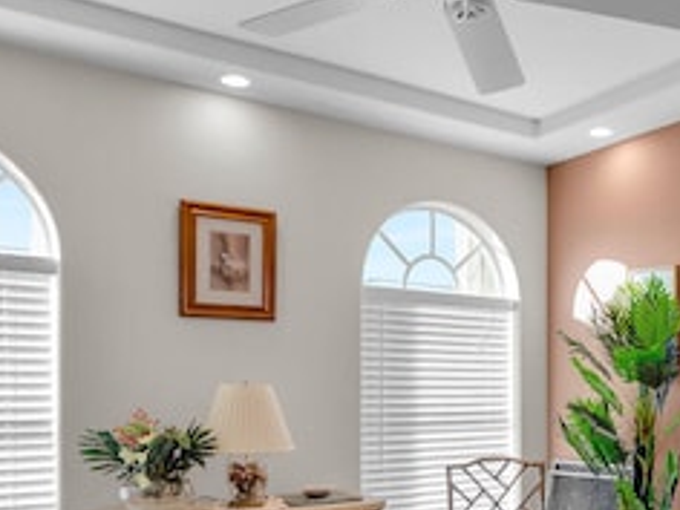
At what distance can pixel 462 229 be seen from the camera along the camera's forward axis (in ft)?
15.7

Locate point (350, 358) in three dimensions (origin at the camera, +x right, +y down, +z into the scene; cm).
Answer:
(7, 52, 424)

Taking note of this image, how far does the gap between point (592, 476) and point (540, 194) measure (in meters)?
1.71

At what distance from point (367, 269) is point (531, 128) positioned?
1.15 m

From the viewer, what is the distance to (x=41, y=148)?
3796 millimetres

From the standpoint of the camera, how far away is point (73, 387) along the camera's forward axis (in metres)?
3.69

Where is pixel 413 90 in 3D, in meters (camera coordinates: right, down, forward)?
(0.38, -0.76, 4.16)

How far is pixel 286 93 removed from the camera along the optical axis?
408 cm

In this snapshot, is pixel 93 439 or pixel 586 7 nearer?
pixel 586 7

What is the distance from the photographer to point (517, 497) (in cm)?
451

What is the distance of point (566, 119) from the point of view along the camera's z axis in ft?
14.1

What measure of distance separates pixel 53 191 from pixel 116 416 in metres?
0.93

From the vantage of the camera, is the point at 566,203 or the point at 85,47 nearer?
the point at 85,47

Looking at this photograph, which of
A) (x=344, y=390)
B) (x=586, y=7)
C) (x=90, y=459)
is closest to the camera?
(x=586, y=7)

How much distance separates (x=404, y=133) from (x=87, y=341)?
1850 mm

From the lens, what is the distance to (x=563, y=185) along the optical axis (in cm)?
482

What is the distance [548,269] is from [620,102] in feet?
4.02

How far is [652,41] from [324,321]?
1.98 meters

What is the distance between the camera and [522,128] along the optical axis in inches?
176

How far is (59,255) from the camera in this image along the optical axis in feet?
12.4

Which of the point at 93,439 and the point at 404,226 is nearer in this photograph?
the point at 93,439

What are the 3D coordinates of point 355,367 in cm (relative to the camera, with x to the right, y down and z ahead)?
(9, 57, 425)

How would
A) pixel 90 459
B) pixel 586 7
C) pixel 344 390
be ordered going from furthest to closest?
pixel 344 390, pixel 90 459, pixel 586 7
